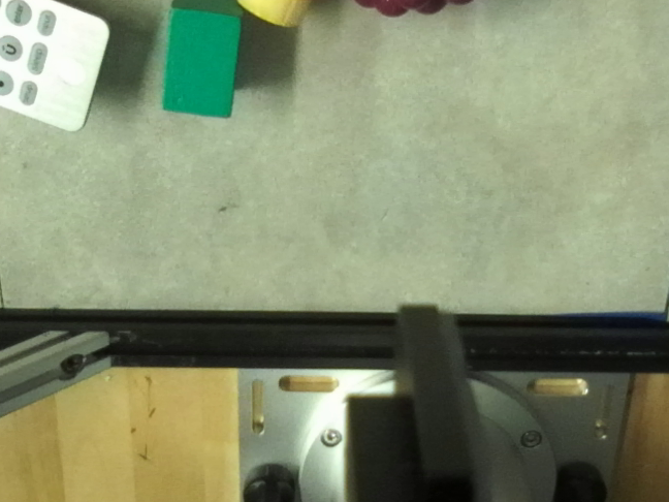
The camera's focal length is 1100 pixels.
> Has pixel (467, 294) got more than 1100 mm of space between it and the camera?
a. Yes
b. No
b
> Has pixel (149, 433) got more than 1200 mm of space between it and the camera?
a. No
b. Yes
a
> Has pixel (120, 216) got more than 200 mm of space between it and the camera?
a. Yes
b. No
a
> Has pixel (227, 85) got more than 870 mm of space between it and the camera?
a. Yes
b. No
b
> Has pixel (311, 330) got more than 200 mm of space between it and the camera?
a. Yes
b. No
a
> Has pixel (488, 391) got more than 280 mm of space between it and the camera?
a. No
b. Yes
b
